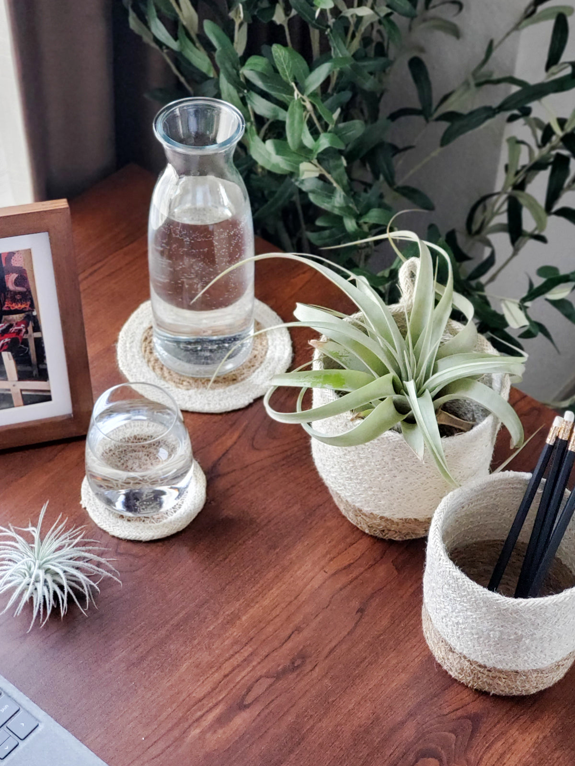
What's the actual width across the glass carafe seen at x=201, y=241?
0.084 m
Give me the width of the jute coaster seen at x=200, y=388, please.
0.146 m
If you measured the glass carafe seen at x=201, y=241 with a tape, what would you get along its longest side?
0.226 m
